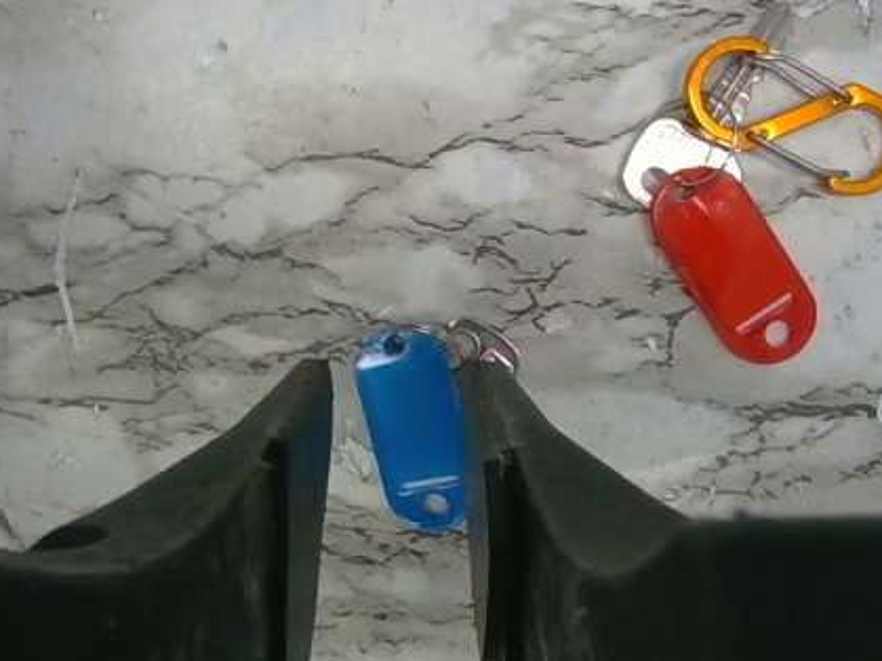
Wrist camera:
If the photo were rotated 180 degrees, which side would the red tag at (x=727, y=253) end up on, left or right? Left
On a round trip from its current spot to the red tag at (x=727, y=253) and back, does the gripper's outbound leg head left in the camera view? No
